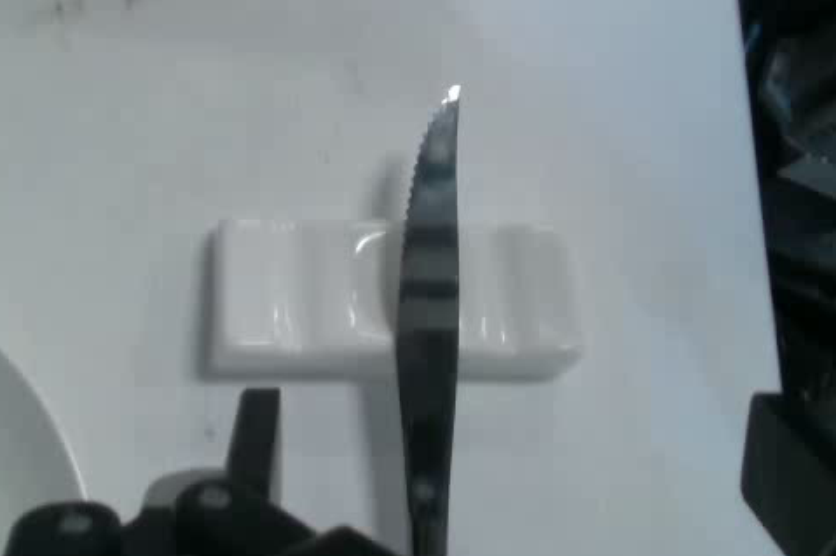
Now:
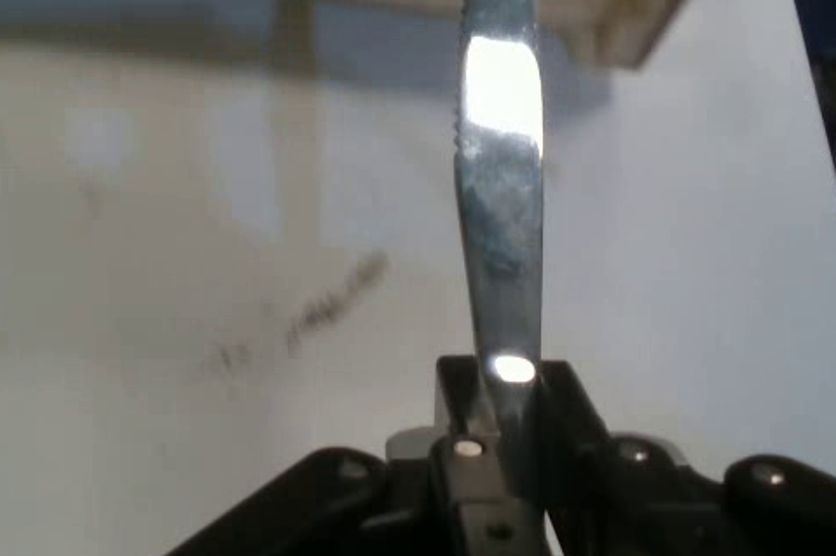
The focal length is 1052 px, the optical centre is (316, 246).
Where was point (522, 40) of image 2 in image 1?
out of view
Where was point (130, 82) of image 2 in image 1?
out of view
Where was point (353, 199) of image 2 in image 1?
out of view
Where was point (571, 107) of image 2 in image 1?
out of view
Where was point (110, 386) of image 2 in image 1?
out of view
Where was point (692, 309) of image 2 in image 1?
out of view
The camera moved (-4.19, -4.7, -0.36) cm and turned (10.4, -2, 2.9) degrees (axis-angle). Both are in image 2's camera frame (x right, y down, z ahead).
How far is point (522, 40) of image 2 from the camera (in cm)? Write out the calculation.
In image 1: out of view, so can't triangulate
Depth by eye ≈ 19.0 cm
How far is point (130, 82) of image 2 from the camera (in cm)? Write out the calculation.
In image 1: out of view, so can't triangulate
Depth by eye ≈ 38.3 cm
